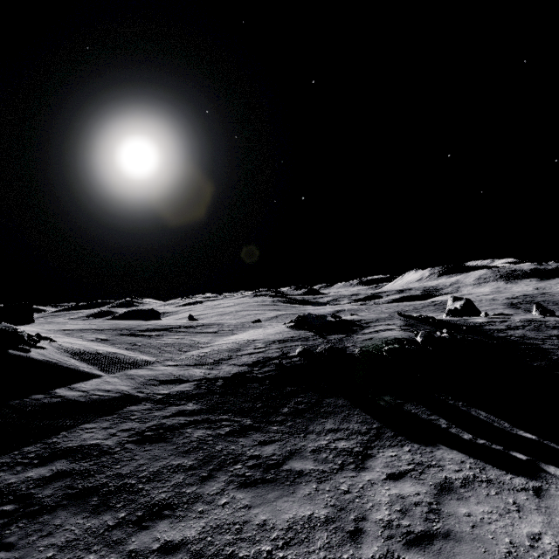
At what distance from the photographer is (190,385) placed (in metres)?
14.4

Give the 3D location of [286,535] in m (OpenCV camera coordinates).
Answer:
(0.16, 5.56, 6.06)

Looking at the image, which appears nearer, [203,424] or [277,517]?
[277,517]

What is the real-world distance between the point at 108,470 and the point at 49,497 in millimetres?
1330

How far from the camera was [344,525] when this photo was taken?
629 centimetres

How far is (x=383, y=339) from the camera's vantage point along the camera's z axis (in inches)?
709

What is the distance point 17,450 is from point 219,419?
6.25 metres

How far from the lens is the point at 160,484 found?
7562mm

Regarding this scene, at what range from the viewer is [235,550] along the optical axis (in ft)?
18.9

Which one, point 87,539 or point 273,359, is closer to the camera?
point 87,539

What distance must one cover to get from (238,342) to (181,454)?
12558 millimetres

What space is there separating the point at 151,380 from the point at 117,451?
636cm

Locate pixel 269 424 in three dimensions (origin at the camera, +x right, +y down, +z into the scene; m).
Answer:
(-0.39, 5.61, 10.85)

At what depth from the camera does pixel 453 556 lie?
5.44 metres

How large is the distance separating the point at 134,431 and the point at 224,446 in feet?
11.4

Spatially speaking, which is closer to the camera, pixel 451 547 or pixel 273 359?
pixel 451 547

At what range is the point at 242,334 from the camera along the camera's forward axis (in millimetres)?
25266

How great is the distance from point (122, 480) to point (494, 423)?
1220cm

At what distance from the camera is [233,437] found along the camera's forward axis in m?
9.87

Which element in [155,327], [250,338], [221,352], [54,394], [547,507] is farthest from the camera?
[155,327]

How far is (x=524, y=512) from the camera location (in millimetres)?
6344

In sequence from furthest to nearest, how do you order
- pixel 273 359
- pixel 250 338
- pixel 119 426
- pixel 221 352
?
pixel 250 338 > pixel 221 352 > pixel 273 359 > pixel 119 426

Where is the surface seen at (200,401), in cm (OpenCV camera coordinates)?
(-359, 553, 1270)
